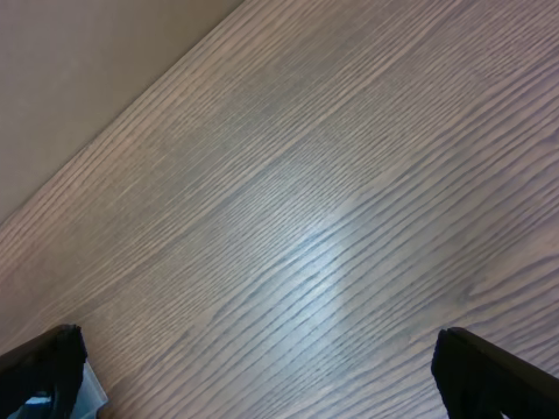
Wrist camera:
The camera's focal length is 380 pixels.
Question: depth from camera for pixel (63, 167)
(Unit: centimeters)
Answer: about 45.6 centimeters

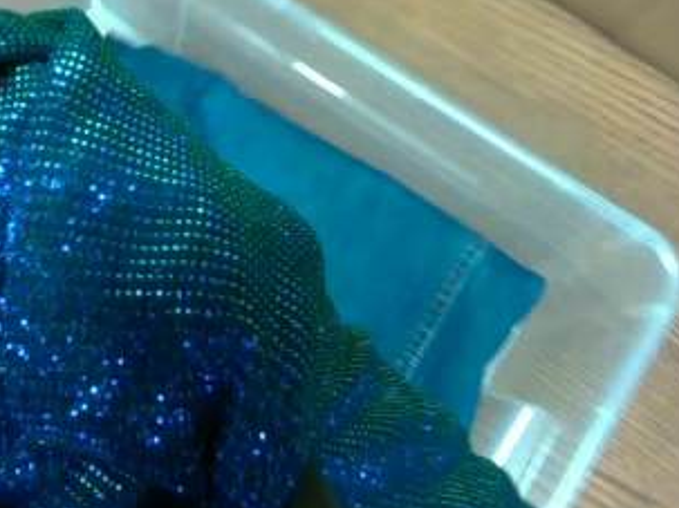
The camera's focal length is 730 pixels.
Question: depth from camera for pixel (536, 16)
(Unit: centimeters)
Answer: about 53.2 centimeters

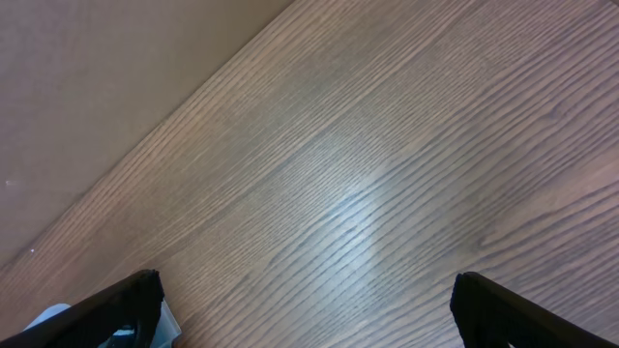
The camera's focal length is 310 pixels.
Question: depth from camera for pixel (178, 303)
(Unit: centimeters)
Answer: about 42.4 centimeters

